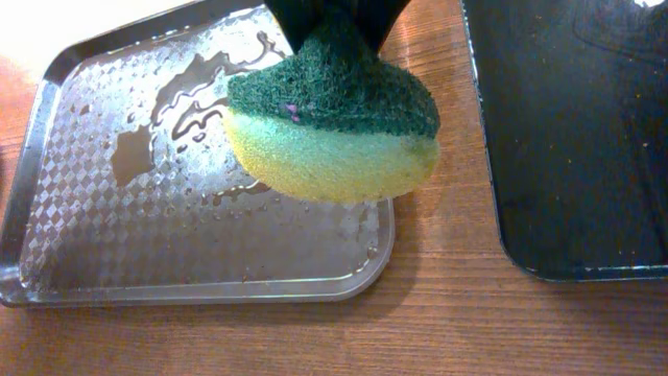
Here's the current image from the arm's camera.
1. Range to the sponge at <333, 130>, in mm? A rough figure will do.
around 76mm
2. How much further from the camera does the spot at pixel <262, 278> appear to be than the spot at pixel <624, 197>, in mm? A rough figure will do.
around 62mm
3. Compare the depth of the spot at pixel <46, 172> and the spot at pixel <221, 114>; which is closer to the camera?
the spot at pixel <221, 114>
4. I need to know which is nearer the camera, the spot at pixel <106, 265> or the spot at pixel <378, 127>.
the spot at pixel <378, 127>
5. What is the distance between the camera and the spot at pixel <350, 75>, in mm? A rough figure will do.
around 74mm
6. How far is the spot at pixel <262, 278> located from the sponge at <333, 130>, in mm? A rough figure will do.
around 215mm
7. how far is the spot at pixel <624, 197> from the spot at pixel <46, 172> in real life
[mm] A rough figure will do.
around 537mm
